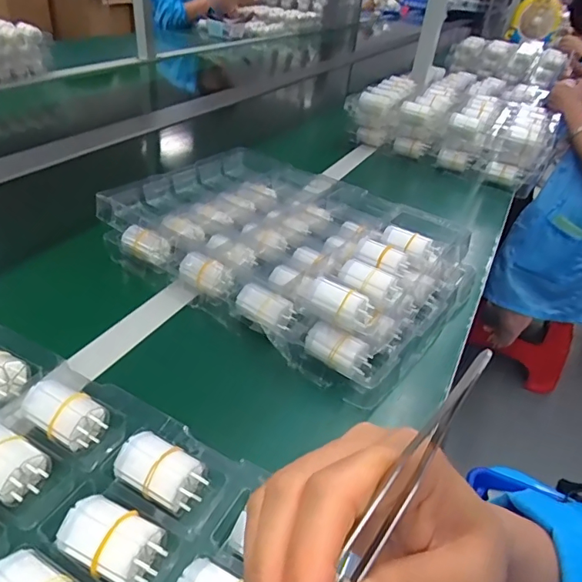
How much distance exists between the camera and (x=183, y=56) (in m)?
1.924

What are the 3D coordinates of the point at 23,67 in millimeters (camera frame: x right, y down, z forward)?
(-653, -546, 1157)

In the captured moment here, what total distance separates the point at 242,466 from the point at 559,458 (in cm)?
146.2

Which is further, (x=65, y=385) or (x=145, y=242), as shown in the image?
(x=145, y=242)

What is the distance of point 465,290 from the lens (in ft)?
1.965

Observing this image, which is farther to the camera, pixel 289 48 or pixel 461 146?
pixel 289 48

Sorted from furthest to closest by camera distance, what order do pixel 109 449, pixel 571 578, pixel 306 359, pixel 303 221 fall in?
1. pixel 303 221
2. pixel 306 359
3. pixel 109 449
4. pixel 571 578

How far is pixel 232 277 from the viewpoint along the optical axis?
1.732ft

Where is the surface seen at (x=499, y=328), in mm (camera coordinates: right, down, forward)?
(605, 109, 1378)

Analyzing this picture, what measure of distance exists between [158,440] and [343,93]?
1.905m

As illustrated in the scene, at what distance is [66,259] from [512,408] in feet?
4.402

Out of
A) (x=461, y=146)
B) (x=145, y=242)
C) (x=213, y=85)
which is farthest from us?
(x=213, y=85)

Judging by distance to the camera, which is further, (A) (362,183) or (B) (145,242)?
(A) (362,183)

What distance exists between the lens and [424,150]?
95.6 cm

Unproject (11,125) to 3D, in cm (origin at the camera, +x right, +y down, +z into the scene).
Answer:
(-69.9, -41.3, 118.5)

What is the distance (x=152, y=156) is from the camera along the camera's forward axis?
4.875ft

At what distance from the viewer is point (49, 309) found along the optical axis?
59.0 centimetres

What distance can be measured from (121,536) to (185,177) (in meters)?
0.501

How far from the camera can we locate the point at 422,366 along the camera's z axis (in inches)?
19.10

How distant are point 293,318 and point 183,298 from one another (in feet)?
0.448

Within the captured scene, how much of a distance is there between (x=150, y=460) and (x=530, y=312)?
1233 millimetres

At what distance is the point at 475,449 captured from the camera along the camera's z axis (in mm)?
1481

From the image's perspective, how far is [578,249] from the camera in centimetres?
122.1
